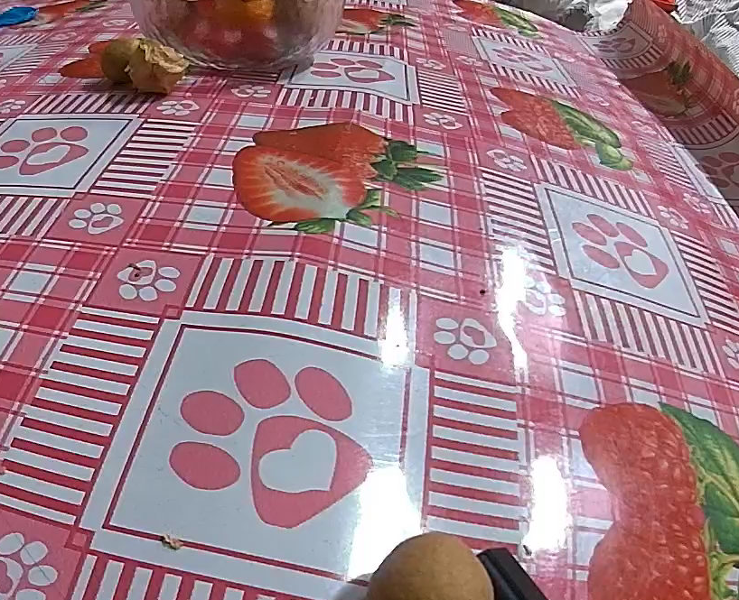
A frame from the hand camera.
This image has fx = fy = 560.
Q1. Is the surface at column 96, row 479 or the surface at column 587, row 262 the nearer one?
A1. the surface at column 96, row 479

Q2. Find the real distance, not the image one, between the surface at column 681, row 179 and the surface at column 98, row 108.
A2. 33 cm

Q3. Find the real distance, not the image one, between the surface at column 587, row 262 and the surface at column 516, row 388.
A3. 8 cm

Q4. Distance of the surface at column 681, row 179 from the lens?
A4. 31 cm

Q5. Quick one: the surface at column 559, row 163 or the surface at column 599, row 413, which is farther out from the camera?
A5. the surface at column 559, row 163

